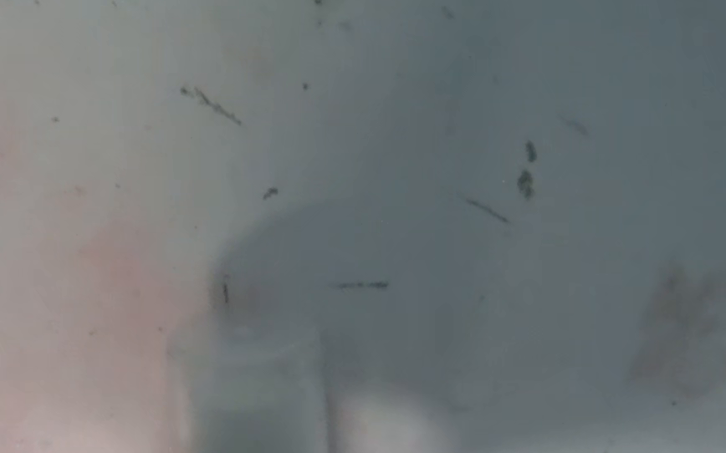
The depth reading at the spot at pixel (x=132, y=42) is 92 millimetres.
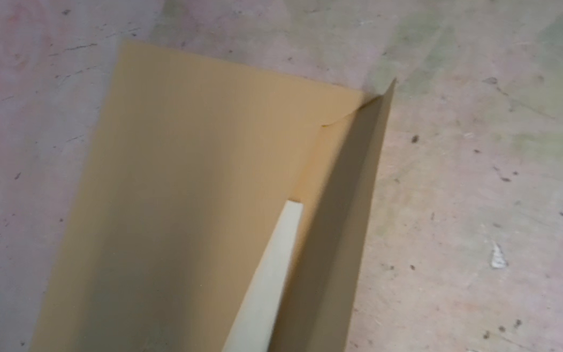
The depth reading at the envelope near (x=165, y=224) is 140 millimetres.
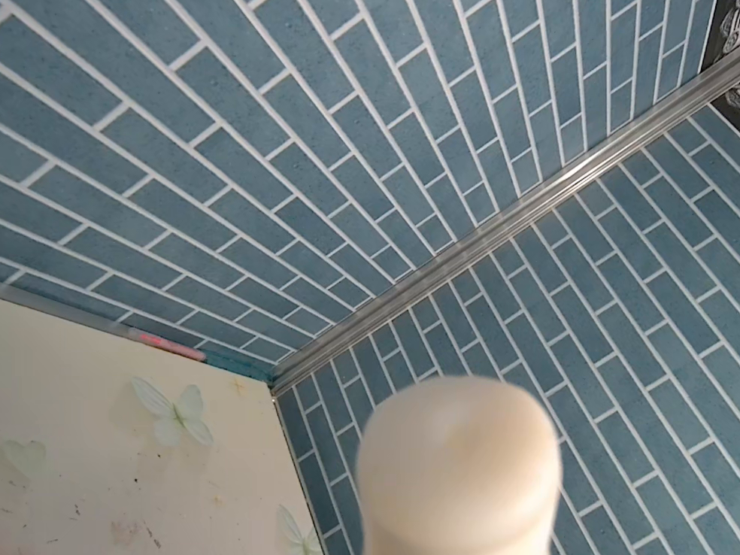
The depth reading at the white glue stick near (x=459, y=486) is 50 millimetres.
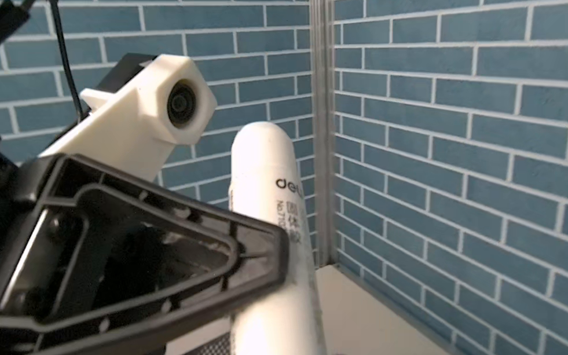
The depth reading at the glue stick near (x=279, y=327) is 97 millimetres.
